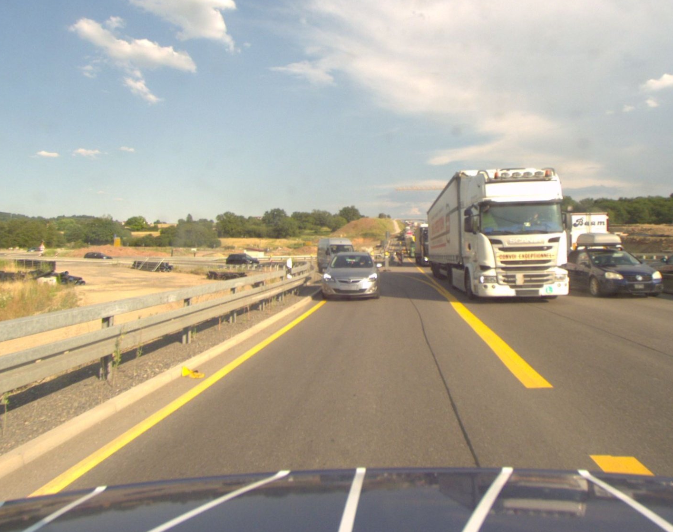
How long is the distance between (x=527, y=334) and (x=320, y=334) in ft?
13.0

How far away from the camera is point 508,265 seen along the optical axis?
11.4 m

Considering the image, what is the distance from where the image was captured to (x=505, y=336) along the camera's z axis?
790 centimetres

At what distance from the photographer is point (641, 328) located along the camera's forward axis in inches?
319

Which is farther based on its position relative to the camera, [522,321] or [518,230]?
[518,230]

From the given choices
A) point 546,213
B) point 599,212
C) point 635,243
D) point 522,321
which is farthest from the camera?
point 635,243

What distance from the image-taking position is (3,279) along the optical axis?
38.5 metres

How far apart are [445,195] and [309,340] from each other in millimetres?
11458

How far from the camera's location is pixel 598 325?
8.52m

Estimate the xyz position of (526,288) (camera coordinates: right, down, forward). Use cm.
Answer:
(515, 60, 1133)

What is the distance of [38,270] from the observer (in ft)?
133

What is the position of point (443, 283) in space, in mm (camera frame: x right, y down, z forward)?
(5133, 791, 20083)

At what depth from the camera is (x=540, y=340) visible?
7.46 m

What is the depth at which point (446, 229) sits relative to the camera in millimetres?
17650

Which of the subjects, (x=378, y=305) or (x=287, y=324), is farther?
(x=378, y=305)

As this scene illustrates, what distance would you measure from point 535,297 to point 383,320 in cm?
445

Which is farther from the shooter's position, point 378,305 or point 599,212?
point 599,212

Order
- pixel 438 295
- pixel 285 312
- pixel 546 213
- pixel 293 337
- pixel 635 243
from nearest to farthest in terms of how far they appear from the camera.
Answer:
pixel 293 337, pixel 285 312, pixel 546 213, pixel 438 295, pixel 635 243

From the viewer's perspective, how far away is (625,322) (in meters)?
8.81

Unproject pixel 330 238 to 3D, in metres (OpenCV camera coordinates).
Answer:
(-0.29, -2.03, 31.71)

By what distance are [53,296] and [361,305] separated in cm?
2340

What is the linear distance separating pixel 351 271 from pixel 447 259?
6.07m

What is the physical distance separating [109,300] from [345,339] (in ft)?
58.2
